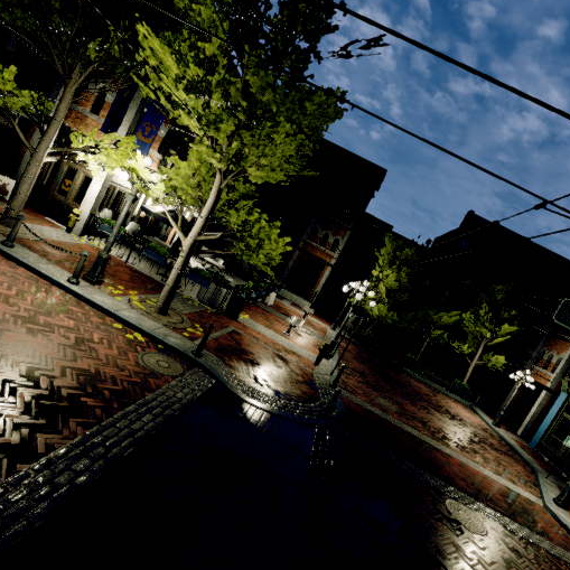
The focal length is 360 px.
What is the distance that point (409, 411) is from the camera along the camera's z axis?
14.0 m

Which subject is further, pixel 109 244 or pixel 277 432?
pixel 109 244

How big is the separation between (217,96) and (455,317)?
67.7ft

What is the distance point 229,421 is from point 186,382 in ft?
4.36

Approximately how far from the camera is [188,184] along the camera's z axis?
9.91 metres

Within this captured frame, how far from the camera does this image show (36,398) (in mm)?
5091

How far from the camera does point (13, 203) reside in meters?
11.1

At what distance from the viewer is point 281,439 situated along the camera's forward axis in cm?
710

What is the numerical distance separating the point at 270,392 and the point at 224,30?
8081mm

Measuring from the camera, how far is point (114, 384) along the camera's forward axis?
246 inches

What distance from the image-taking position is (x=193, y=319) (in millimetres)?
11356

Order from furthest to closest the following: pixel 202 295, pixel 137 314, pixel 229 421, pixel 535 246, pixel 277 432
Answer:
1. pixel 535 246
2. pixel 202 295
3. pixel 137 314
4. pixel 277 432
5. pixel 229 421

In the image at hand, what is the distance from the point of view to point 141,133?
13.9 m

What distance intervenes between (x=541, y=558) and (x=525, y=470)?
26.0ft

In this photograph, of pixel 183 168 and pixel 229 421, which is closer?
pixel 229 421

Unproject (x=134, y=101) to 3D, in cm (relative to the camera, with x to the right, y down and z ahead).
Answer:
(-544, -669, 1374)

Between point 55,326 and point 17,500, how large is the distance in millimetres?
4232

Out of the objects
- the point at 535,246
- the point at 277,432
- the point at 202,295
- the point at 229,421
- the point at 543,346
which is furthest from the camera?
the point at 535,246

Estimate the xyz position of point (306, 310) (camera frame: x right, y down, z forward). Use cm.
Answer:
(136, 162, 2204)

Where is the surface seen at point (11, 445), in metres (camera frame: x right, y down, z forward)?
(-3.08, 1.82, 4.19)

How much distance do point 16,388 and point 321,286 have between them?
2513cm

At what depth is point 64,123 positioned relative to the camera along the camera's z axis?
1439 centimetres
